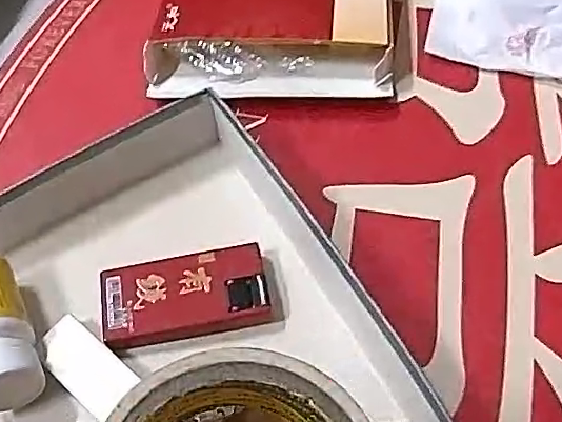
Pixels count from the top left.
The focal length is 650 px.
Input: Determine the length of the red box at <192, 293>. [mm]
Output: That's around 68 mm.
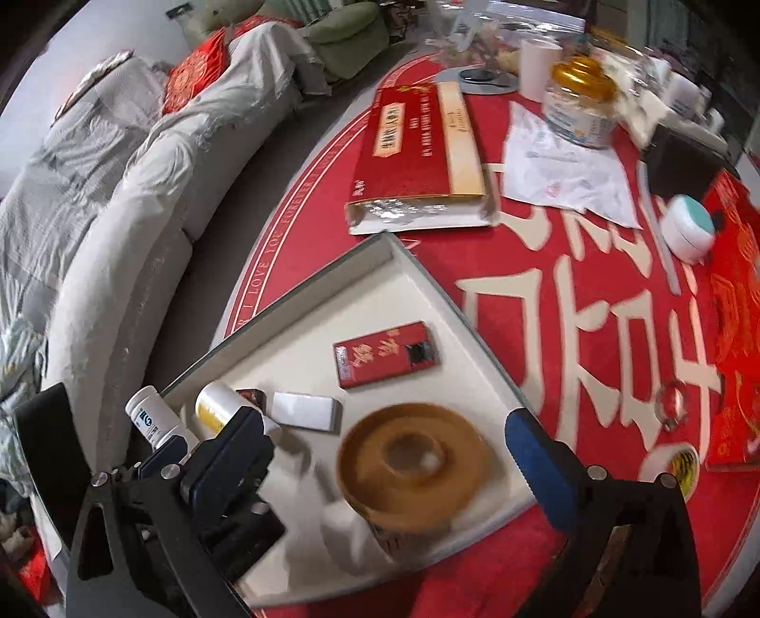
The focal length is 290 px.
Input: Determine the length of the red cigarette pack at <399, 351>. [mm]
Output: That's around 68 mm.
